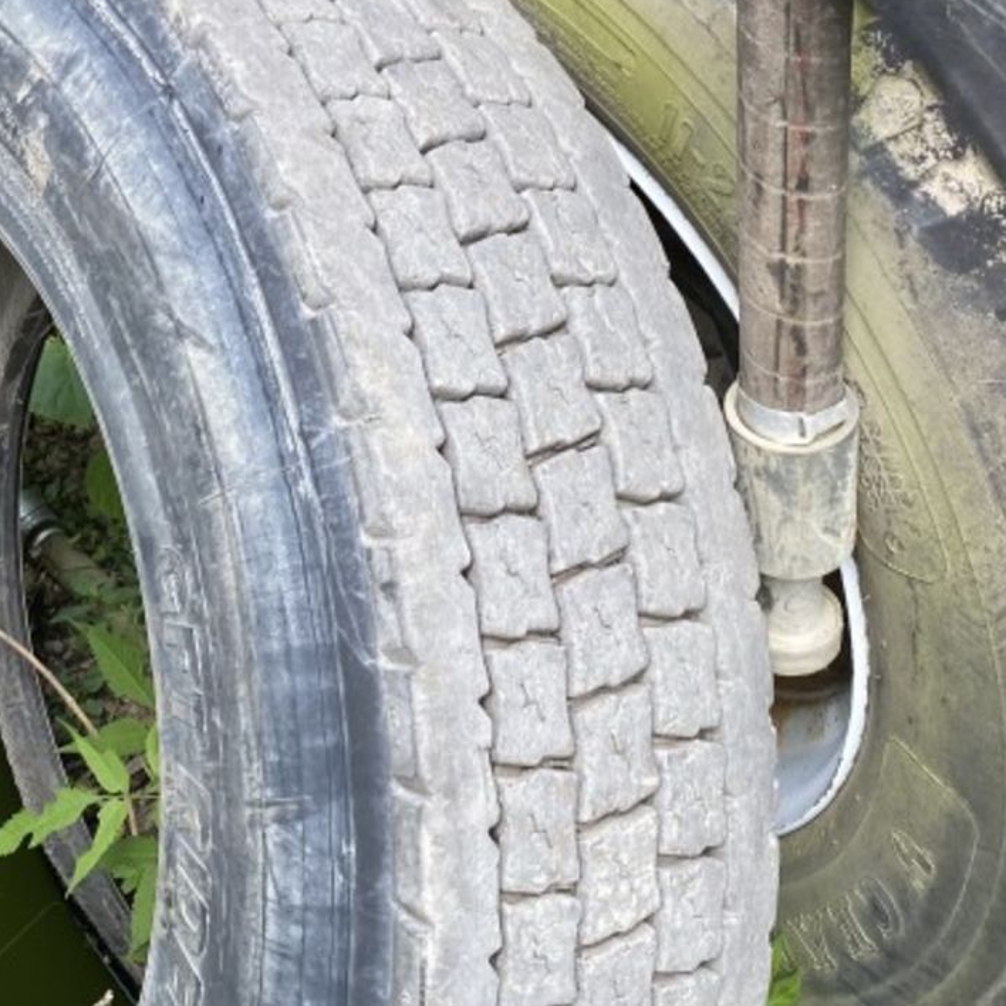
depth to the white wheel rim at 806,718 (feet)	5.8
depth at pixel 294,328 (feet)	4.9
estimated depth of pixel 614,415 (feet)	5.0
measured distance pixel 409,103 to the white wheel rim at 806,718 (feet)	1.6
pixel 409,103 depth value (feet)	5.1
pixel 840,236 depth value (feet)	5.1
